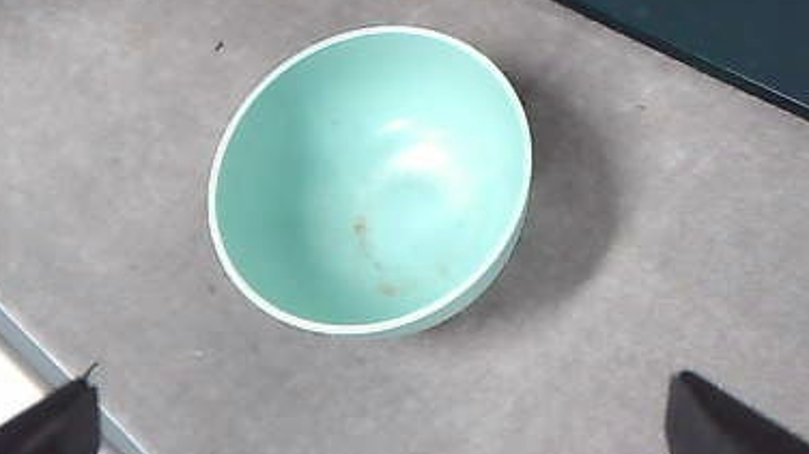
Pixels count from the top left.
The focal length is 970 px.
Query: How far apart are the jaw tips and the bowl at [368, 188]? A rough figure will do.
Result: Approximately 11 inches.
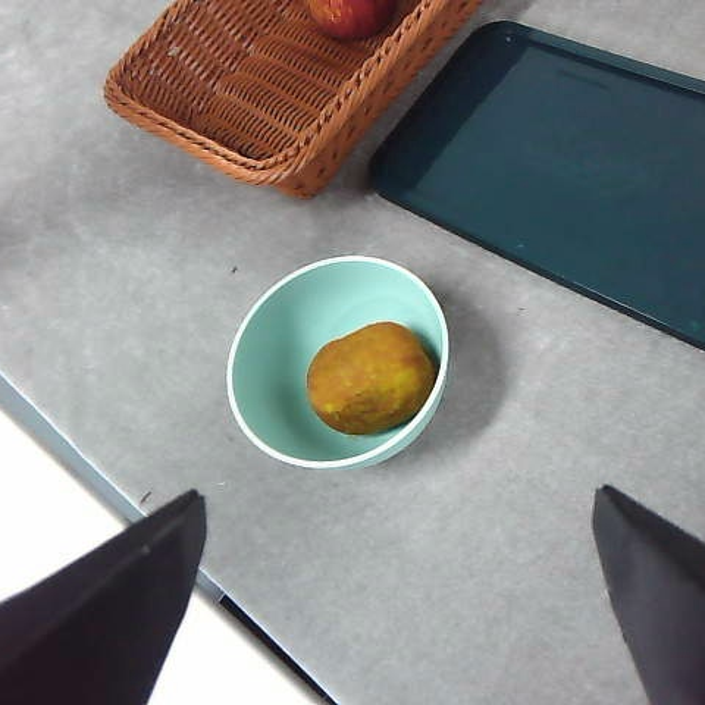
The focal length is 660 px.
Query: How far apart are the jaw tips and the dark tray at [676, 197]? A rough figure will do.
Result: Approximately 13 inches.
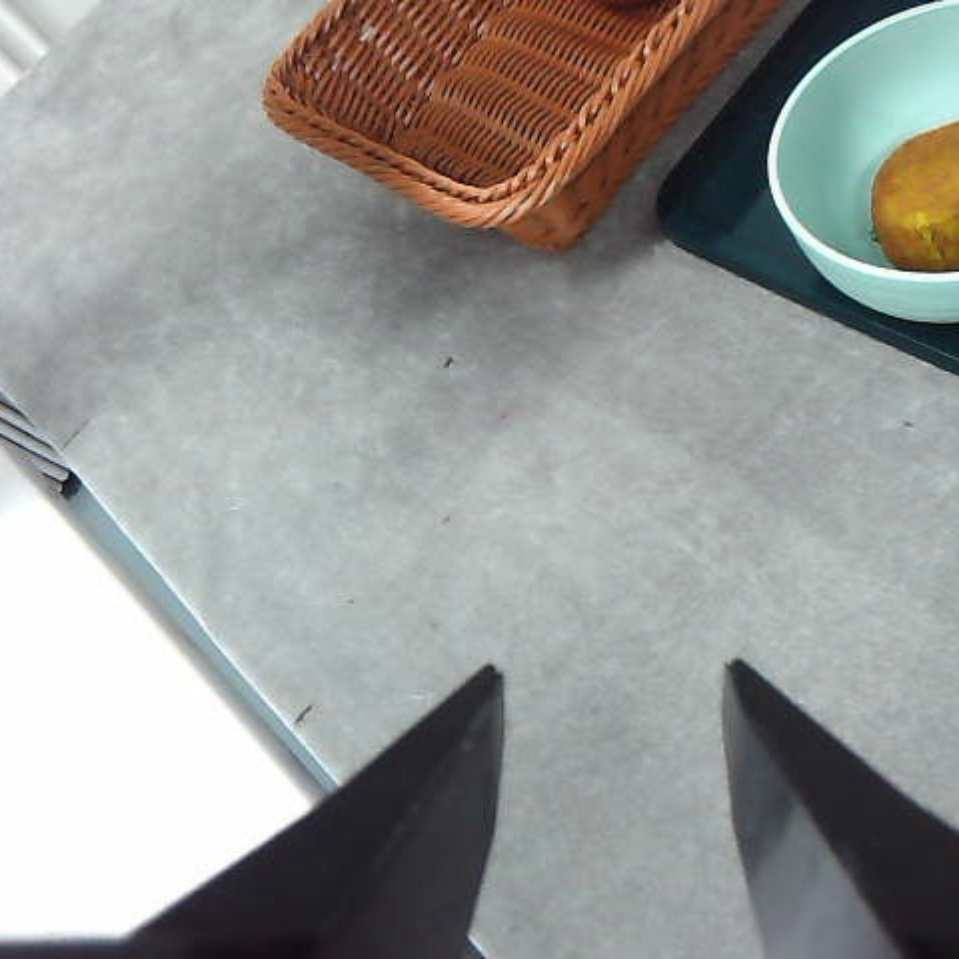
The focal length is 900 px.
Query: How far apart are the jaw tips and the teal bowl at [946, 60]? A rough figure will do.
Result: Approximately 12 inches.
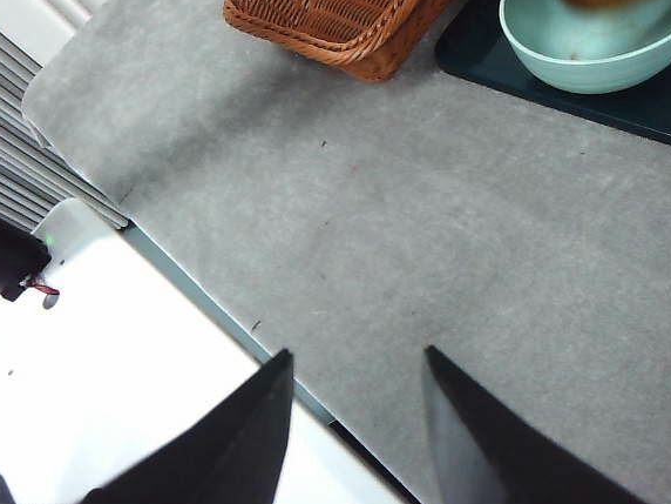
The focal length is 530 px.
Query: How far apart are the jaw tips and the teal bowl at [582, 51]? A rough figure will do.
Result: Approximately 13 inches.
